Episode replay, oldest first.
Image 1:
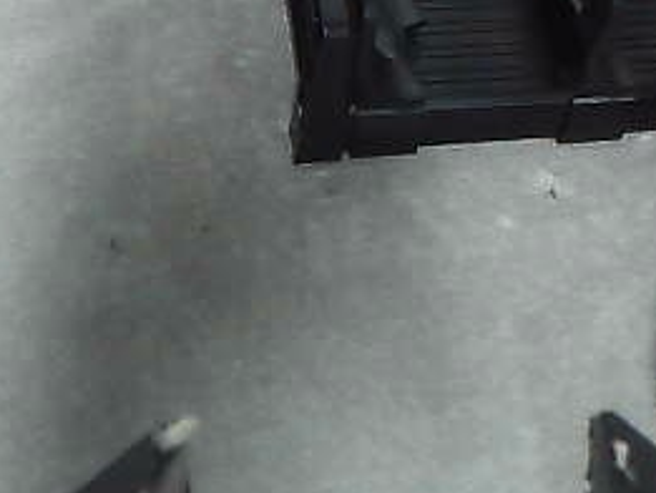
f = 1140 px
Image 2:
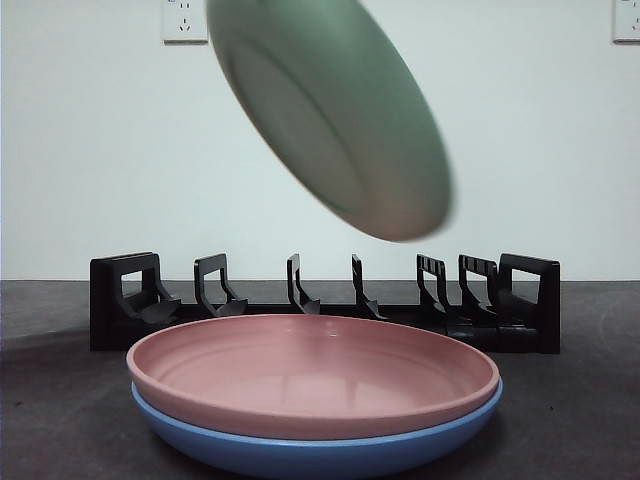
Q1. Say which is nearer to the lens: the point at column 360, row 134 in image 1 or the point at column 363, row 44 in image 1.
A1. The point at column 363, row 44 in image 1.

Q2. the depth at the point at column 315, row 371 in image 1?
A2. About 35.1 centimetres.

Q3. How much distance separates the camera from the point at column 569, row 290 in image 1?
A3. About 37.1 centimetres.

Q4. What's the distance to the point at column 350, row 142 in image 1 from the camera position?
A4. About 37.1 centimetres.

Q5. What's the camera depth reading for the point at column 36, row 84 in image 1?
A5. About 37.5 centimetres.

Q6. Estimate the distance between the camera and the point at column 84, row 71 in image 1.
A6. About 37.9 centimetres.

